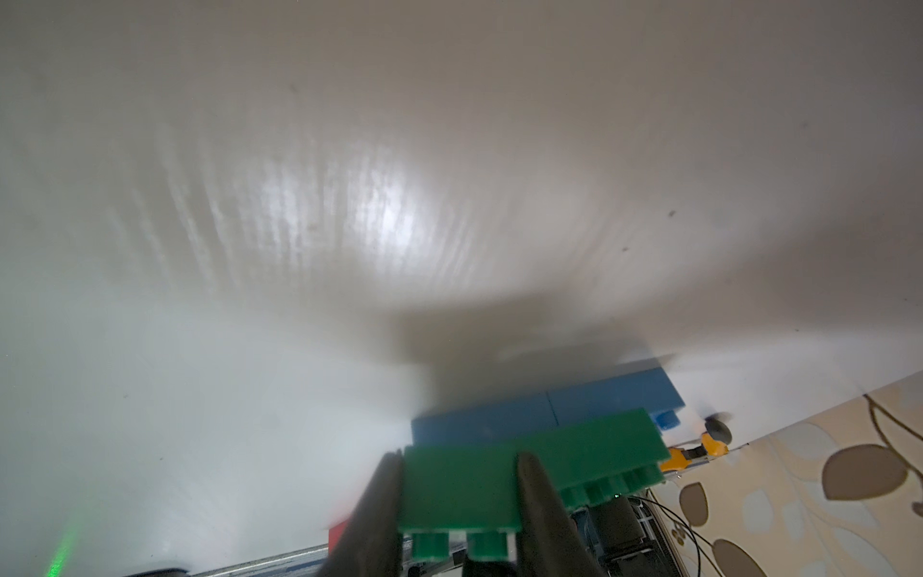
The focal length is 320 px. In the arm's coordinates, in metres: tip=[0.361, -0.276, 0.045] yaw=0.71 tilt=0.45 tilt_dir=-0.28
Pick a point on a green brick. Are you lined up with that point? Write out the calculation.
Green brick: at (459, 487)
Where the gripper would land: (440, 376)
Gap right in the image ≈ -0.002 m
Gap up in the image ≈ 0.013 m (as if seen from straight overhead; perspective puts the point's pixel below the landing spot)
Image right, in the arm's axes = (cos(yaw), sin(yaw)) = (cos(0.71), sin(0.71)) = (0.758, 0.652)
Image up, in the arm's axes = (-sin(yaw), cos(yaw)) = (-0.652, 0.758)
Move = gap right · image right + gap up · image up = -0.002 · (0.758, 0.652) + 0.013 · (-0.652, 0.758) = (-0.010, 0.009) m
Goal = tip + move = (0.361, -0.276) + (-0.010, 0.009) = (0.351, -0.267) m
Distance to move = √((-0.010)² + 0.009²) = 0.013 m
Lined up (within 0.02 m)? 0.013 < 0.02, so yes
